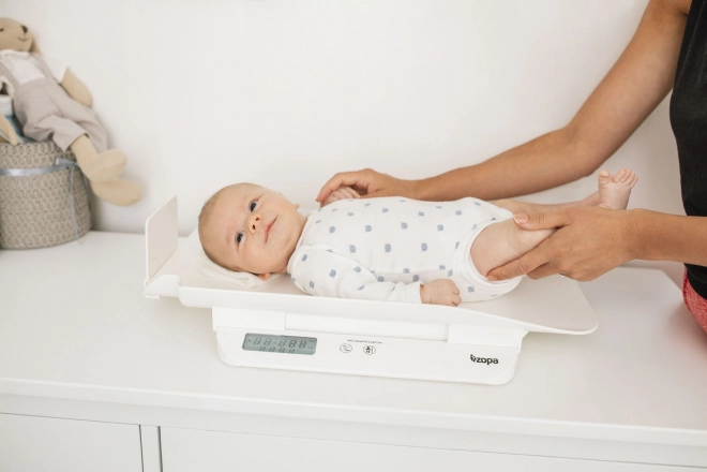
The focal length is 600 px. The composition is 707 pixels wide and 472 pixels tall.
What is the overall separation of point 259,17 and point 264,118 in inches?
8.4

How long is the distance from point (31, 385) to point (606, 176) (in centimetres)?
100

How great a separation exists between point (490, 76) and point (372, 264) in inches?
20.9

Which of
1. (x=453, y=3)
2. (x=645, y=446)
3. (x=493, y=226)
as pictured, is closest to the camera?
(x=645, y=446)

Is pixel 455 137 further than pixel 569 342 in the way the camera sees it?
Yes

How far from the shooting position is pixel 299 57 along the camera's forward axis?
129 cm

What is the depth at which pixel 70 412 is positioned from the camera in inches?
35.9

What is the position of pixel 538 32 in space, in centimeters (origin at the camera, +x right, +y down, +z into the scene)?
(38, -42, 123)

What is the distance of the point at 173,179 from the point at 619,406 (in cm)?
105

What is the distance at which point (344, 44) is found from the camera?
4.17 feet

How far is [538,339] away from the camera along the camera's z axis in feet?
3.38

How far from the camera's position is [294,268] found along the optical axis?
1013mm

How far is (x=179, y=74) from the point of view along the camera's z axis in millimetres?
1325

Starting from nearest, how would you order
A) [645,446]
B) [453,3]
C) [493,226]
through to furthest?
[645,446]
[493,226]
[453,3]

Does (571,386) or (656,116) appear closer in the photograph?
(571,386)

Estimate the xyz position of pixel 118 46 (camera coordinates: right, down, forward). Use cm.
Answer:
(-52, -42, 132)

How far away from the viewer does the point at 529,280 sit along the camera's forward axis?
110 cm

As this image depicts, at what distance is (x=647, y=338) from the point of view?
105 cm

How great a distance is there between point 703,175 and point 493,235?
0.36 metres

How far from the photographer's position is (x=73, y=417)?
0.92 meters

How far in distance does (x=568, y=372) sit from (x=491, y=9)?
0.74m

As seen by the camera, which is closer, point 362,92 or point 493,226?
point 493,226

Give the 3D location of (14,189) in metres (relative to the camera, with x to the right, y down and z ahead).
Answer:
(-0.71, -0.10, 1.24)
